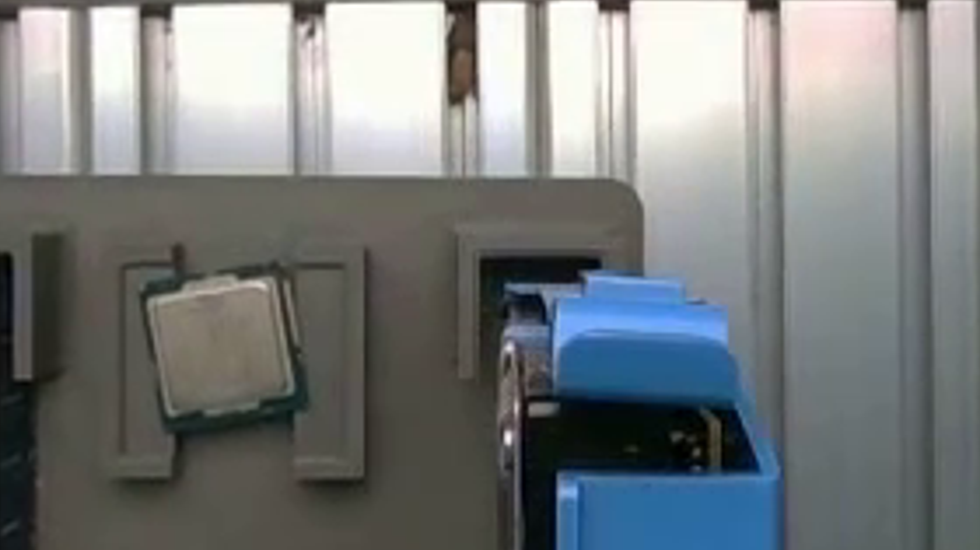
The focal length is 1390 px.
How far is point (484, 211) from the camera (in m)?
0.36
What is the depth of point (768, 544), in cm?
12.0
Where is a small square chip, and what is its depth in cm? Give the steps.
Pixel: (225, 327)
Edges: (213, 275), (235, 420)
Size in the image = √((235 − 213)² + (420 − 275)²) = 147 px
True size ≈ 3.6 cm
Depth = focal length × true size ÷ size in the image = 1390 × 3.6 ÷ 147 = 34.0 cm
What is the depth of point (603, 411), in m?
0.13
